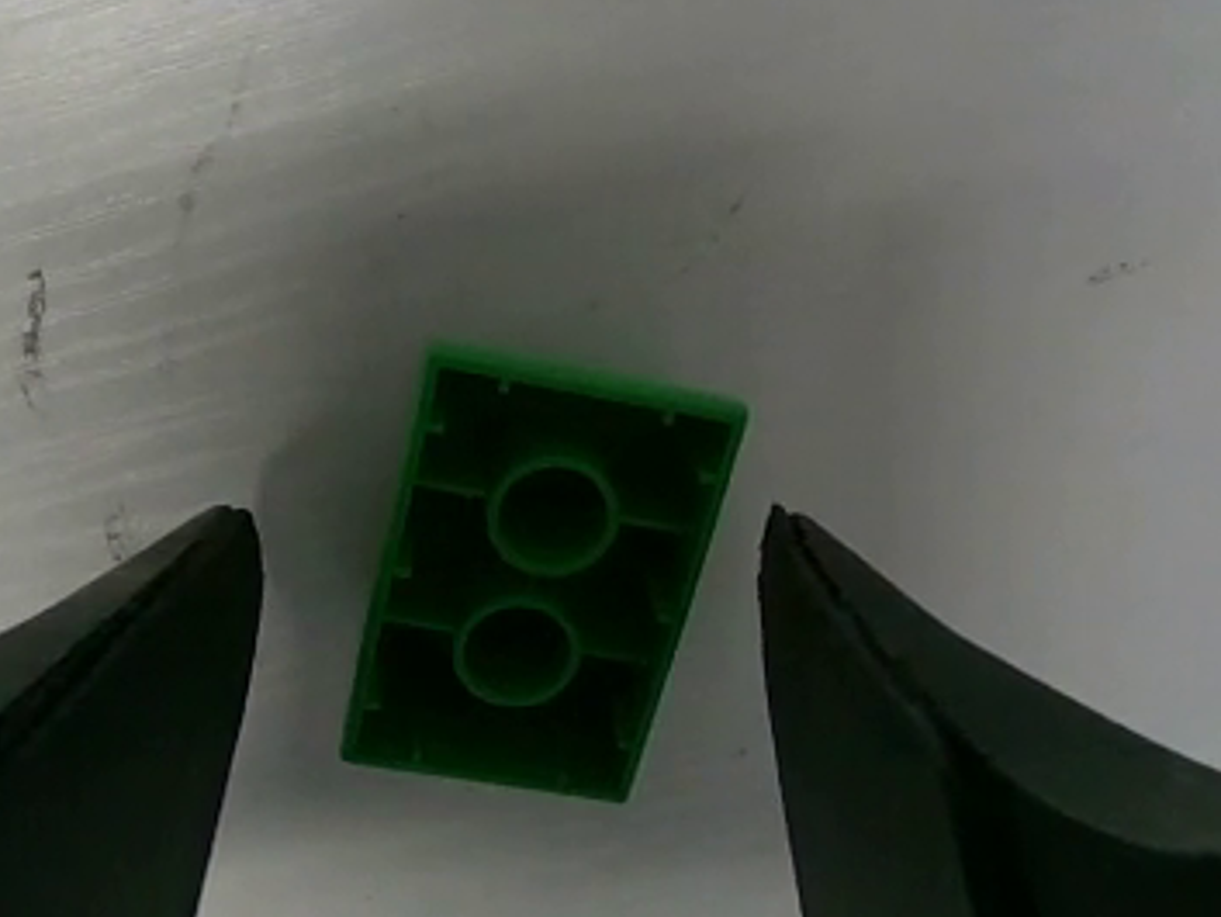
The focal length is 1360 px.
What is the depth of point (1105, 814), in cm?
7.0
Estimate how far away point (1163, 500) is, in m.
0.166
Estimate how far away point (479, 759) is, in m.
0.145
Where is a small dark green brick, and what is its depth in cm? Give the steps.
Pixel: (558, 493)
Edges: (388, 545), (687, 614)
Span in the image = sqrt((687 - 388)^2 + (614 - 545)^2) = 307 px
True span ≈ 3.2 cm
Distance from the camera = focal length * true span / span in the image = 1360 * 3.2 / 307 = 14.2 cm
